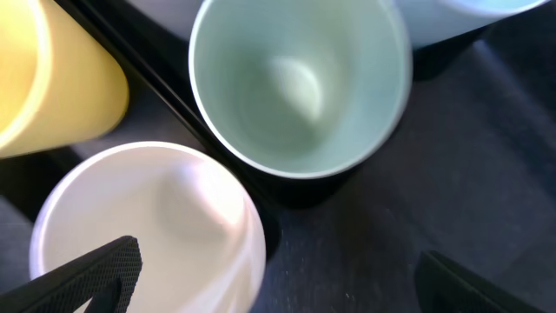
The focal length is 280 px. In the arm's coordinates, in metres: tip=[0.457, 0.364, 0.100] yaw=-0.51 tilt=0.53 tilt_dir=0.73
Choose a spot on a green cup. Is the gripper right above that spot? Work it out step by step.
Green cup: pixel (300, 87)
Spot straight below the gripper: (264, 191)
Offset right in the picture ≈ 0.022 m
Offset up in the picture ≈ 0.065 m
Picture right, in the arm's axes = (cos(yaw), sin(yaw)) = (cos(-0.51), sin(-0.51)) = (0.873, -0.488)
Picture up, in the arm's axes = (-sin(yaw), cos(yaw)) = (0.488, 0.873)
Move = offset right × picture right + offset up × picture up = 0.022 × (0.873, -0.488) + 0.065 × (0.488, 0.873) = (0.051, 0.046) m
New position = tip + move = (0.457, 0.364) + (0.051, 0.046) = (0.508, 0.410) m
Length of the move = √(0.051² + 0.046²) = 0.069 m
Lined up (within 0.02 m)? 0.069 ≥ 0.02, so no
